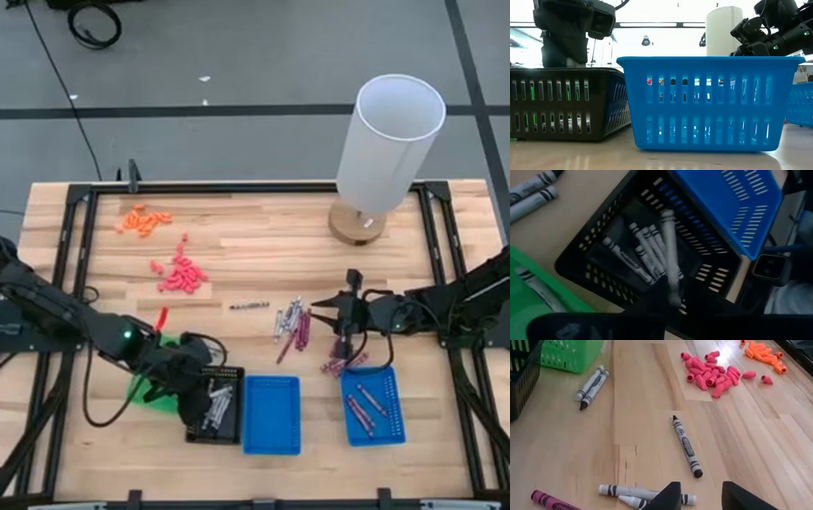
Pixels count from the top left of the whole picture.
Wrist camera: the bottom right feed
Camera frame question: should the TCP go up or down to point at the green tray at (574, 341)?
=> up
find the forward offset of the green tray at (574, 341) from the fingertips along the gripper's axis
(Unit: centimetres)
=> 22.2
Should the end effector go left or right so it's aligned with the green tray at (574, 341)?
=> left
